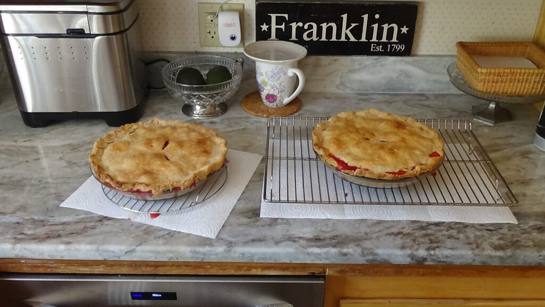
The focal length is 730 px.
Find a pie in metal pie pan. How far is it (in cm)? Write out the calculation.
Position in the image: (157, 158)
Edge pixels: (91, 164), (226, 152)
Size in pixels = sqrt((226 - 91)^2 + (164 - 152)^2) = 136 px
Actual size ≈ 23.3 cm
Depth = focal length * actual size / size in pixels = 730 * 23.3 / 136 = 125.1 cm
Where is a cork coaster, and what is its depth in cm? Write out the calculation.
Position in the image: (265, 110)
Edge pixels: (240, 104), (298, 109)
Size in pixels = sqrt((298 - 240)^2 + (109 - 104)^2) = 58 px
Actual size ≈ 12.2 cm
Depth = focal length * actual size / size in pixels = 730 * 12.2 / 58 = 153.6 cm
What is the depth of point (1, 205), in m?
1.214
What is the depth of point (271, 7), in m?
1.489
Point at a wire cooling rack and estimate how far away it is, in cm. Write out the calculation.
Position in the image: (330, 189)
Edge pixels: (265, 165), (504, 182)
Size in pixels = sqrt((504 - 265)^2 + (182 - 165)^2) = 240 px
Actual size ≈ 42.5 cm
Depth = focal length * actual size / size in pixels = 730 * 42.5 / 240 = 129.3 cm
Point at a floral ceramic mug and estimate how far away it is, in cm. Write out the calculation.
Position in the image: (277, 70)
Edge pixels: (270, 40), (285, 105)
Size in pixels = sqrt((285 - 270)^2 + (105 - 40)^2) = 67 px
Actual size ≈ 13.5 cm
Depth = focal length * actual size / size in pixels = 730 * 13.5 / 67 = 147.1 cm
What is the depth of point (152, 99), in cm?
154.9
